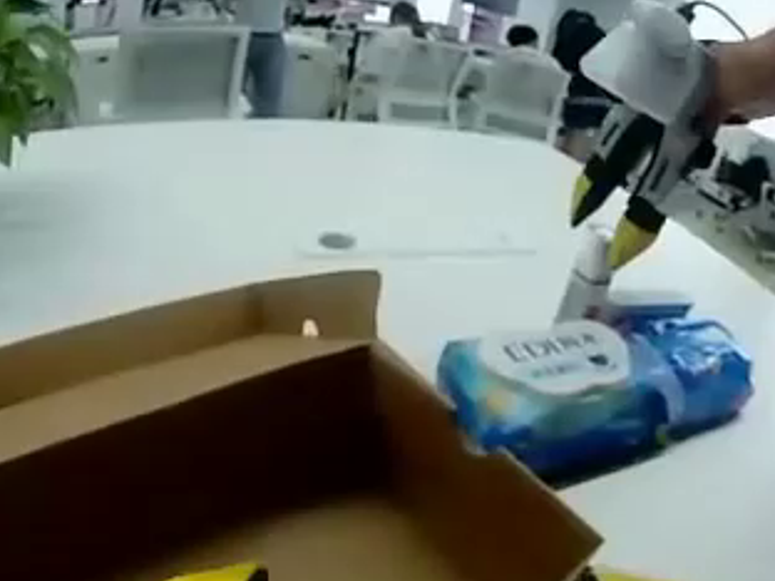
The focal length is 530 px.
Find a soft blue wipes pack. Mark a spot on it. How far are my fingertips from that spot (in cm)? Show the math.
Where the fingertips would meet: pixel (399, 559), depth ~ 12.4 cm
Soft blue wipes pack: pixel (582, 398), depth ~ 31.0 cm
Forward = object depth - fingertip depth = 31.0 - 12.4 = 18.6 cm
Right of the fingertips ~ 10.8 cm
Down from the fingertips ~ -2.5 cm
Total distance = sqrt(forward**2 + right**2 + down**2) = sqrt(18.6**2 + 10.8**2 + (-2.5)**2) = 21.7 cm
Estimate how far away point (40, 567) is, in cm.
20.1
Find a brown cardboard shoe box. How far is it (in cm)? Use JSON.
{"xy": [8, 492], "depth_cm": 17.7}
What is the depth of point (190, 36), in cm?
140.2
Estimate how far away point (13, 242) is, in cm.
45.2
